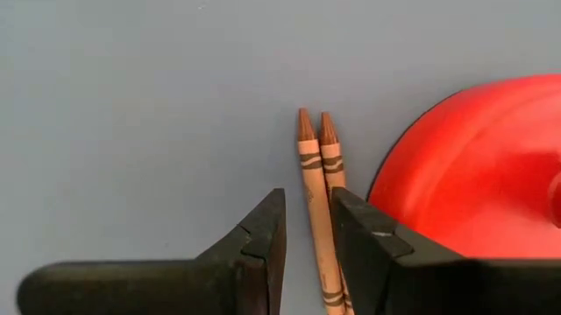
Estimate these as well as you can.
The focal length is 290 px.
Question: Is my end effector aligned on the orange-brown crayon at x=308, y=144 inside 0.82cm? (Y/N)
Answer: N.

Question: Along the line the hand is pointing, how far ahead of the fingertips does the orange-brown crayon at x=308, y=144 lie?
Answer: That'd be 1.4cm.

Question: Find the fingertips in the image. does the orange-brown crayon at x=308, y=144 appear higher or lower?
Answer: In the image, the orange-brown crayon at x=308, y=144 appears higher than the fingertips.

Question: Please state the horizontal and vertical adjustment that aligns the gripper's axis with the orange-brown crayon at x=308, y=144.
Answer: It's 0.1cm right and 2.0cm up.

